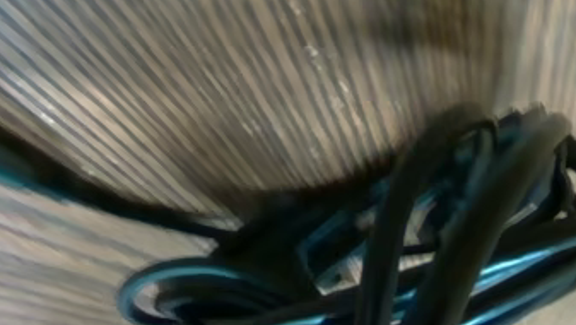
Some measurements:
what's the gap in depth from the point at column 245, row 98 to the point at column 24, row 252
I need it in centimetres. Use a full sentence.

The depth gap between the point at column 245, row 98 and the farther point at column 24, row 252 is 3.0 cm.

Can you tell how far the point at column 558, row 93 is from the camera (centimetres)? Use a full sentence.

The camera is separated from the point at column 558, row 93 by 17.2 cm.

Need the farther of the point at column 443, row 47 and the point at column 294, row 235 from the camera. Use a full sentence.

Comparing the point at column 443, row 47 with the point at column 294, row 235, the object at greater depth is the point at column 294, row 235.

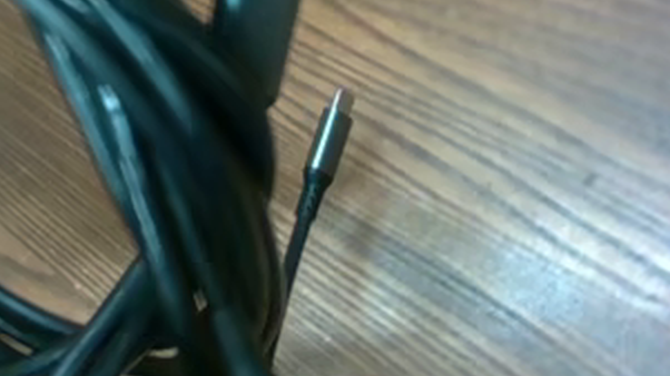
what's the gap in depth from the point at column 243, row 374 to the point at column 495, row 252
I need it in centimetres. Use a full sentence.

The depth gap between the point at column 243, row 374 and the farther point at column 495, row 252 is 17.1 cm.

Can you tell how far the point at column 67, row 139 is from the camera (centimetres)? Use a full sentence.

The camera is separated from the point at column 67, row 139 by 31.9 cm.

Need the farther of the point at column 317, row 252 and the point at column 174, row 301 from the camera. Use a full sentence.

Comparing the point at column 317, row 252 with the point at column 174, row 301, the object at greater depth is the point at column 317, row 252.

